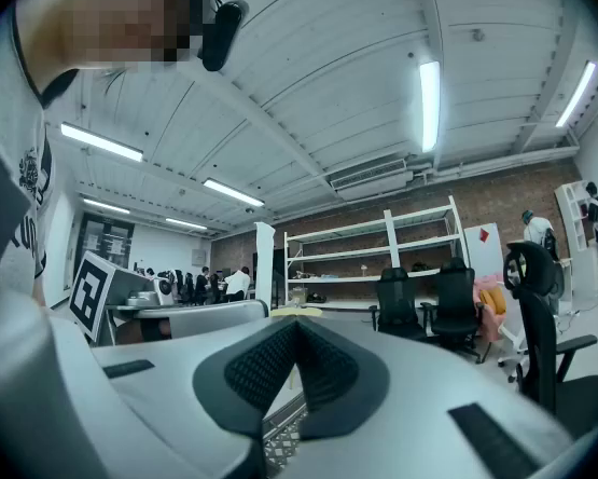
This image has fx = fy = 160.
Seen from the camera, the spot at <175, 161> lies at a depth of 1.85 m.
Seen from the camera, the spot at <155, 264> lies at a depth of 3.67 m.
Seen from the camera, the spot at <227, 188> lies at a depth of 2.09 m.
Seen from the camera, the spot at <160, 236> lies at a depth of 3.83 m.
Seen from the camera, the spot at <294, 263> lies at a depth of 3.26 m.
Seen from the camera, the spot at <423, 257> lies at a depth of 2.06 m.
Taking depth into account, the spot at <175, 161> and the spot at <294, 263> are 2.72 m apart.
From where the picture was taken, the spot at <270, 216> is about 3.83 m away.
